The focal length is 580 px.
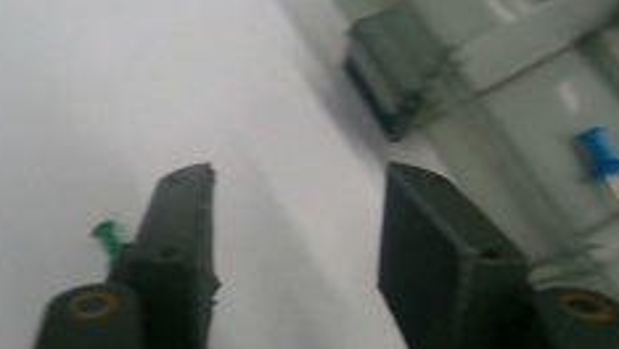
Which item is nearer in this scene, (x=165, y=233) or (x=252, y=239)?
(x=165, y=233)

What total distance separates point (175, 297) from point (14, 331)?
0.332 feet

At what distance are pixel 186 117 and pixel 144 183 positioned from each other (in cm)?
2.3

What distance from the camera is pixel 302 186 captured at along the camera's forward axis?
15.9cm

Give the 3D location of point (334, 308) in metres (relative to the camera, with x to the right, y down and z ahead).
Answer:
(0.006, 0.035, 0.150)

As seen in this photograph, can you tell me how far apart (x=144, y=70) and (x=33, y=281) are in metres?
0.068

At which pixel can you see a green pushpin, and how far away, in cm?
[107, 236], 14.8 cm

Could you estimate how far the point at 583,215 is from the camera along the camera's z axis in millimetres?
158

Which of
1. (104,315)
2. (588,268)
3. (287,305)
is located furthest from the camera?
(287,305)

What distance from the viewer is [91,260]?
0.151 metres

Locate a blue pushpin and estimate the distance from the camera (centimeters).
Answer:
(601, 159), 15.8 centimeters

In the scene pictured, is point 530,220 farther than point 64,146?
No

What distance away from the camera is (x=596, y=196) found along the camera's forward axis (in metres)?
0.160

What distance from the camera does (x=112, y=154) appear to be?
0.160 metres

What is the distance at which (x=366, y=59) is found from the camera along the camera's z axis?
0.142m

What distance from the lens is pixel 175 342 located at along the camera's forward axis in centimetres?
7.0

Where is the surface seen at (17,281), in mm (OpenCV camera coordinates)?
(-80, 29, 148)

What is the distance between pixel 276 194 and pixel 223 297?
3.1cm

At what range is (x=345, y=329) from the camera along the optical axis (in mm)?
149
